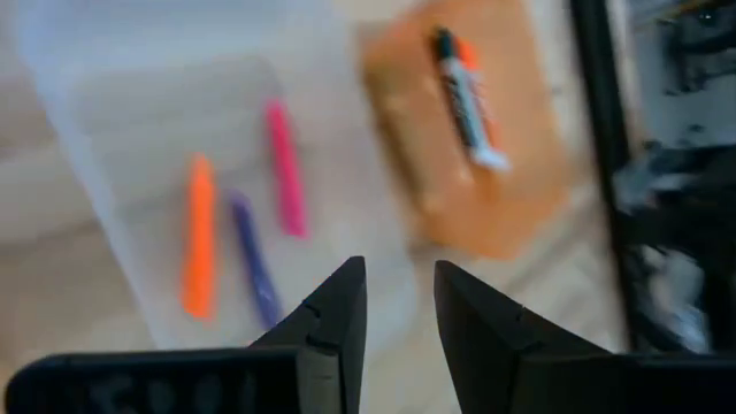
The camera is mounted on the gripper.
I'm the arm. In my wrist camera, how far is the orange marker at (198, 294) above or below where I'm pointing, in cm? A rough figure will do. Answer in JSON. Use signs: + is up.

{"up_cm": -6}

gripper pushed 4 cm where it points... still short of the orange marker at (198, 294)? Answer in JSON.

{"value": true}

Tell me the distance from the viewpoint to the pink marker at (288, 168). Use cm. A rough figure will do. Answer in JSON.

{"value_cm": 24}

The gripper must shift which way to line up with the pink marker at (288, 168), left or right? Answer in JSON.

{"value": "left"}

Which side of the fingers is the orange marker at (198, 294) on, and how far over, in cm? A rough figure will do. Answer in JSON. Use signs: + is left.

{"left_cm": 11}

